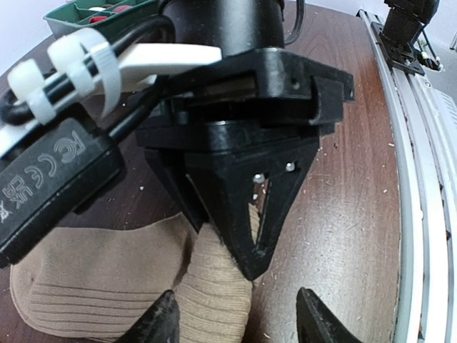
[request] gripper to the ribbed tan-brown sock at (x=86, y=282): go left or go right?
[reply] left
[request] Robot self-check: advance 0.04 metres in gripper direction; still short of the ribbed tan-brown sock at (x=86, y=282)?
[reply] no
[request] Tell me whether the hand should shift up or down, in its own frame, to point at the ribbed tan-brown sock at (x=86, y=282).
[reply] down
